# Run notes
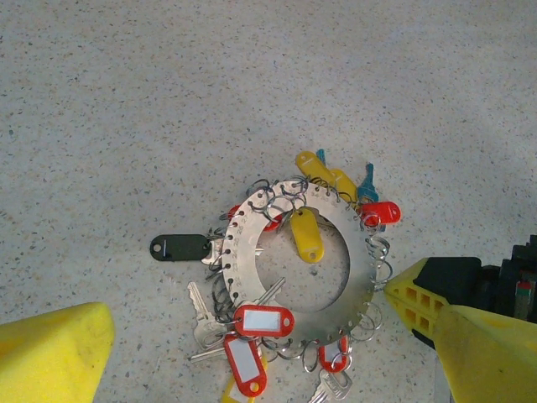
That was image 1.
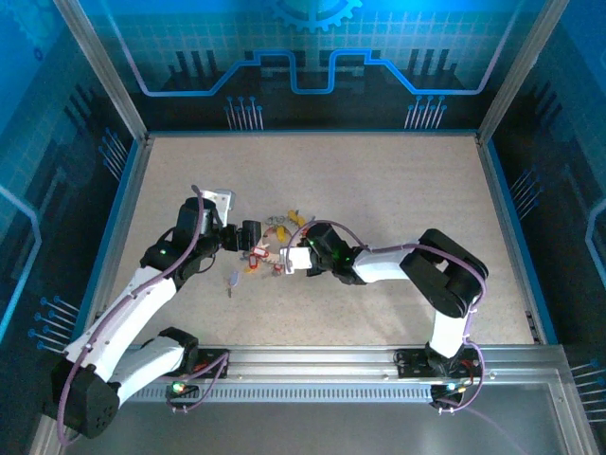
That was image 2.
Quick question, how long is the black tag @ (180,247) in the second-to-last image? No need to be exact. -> I make the black tag @ (180,247) in the second-to-last image about 50 mm.
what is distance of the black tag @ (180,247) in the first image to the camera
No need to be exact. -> Somewhere near 269 mm.
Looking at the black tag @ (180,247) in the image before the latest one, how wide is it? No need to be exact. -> Close to 22 mm.
